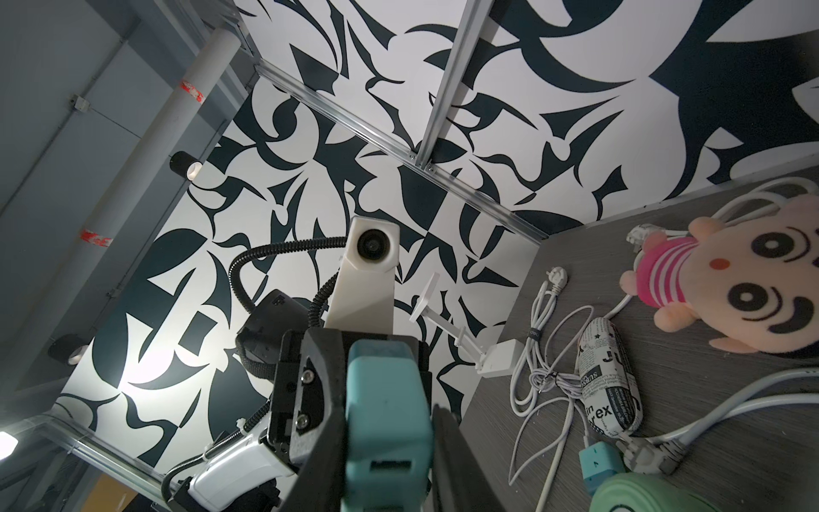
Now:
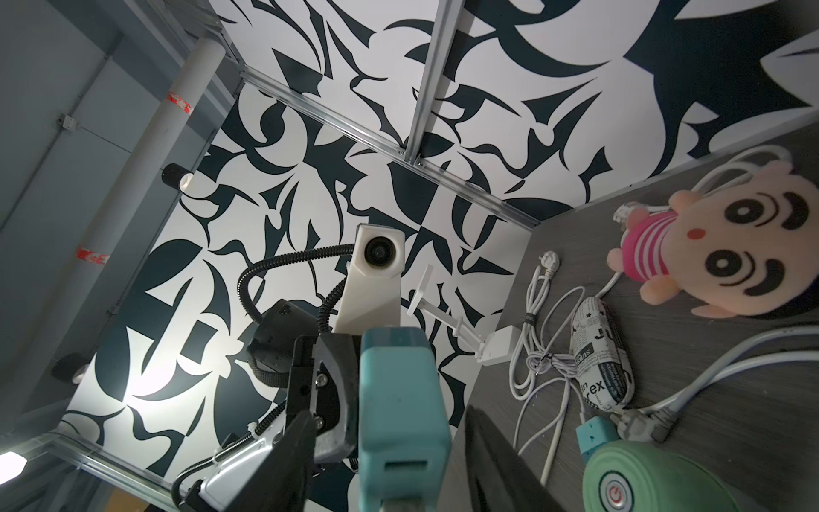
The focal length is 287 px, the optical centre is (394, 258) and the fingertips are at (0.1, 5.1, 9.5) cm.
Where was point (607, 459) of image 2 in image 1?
[617, 492]
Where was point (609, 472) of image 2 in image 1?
[619, 506]
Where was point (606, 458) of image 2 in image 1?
[615, 491]
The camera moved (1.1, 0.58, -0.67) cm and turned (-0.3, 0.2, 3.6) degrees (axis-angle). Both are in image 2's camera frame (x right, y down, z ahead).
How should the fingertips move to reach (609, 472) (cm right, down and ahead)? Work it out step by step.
In image 1: (619, 506)
Lens distortion: small
With the camera's turn undone = (619, 506) rotated by (0.3, -0.2, -3.6) degrees = (631, 488)
Disparity in x = 631 - 609 = 22 px
Pixels from centre = 631 - 394 = 237 px
Depth = (focal length * move right - pixels from centre * move ahead) / disparity = (287 * 1.1 - 237 * (-0.67)) / 22 = (315.7 - (-158.79)) / 22 = 474.49 / 22 = 21.6 cm
Right of the camera ≈ 16.3 cm
Down from the camera ≈ 15.1 cm
From the fingertips = (right, down, depth) - fingertips = (16.3, 15.1, 21.6) - (0.1, 5.1, 9.5) = (16.2, 10.0, 12.1) cm
Between the fingers? no
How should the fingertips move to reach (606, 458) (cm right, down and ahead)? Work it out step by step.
In image 1: (615, 491)
Lens distortion: small
With the camera's turn undone = (615, 491) rotated by (0.3, -0.2, -3.6) degrees = (627, 474)
Disparity in x = 627 - 606 = 21 px
Pixels from centre = 627 - 394 = 233 px
Depth = (focal length * move right - pixels from centre * move ahead) / disparity = (287 * 1.1 - 233 * (-0.67)) / 21 = (315.7 - (-156.11)) / 21 = 471.81 / 21 = 22.5 cm
Right of the camera ≈ 16.7 cm
Down from the camera ≈ 14.7 cm
From the fingertips = (right, down, depth) - fingertips = (16.7, 14.7, 22.5) - (0.1, 5.1, 9.5) = (16.6, 9.6, 13.0) cm
Between the fingers? no
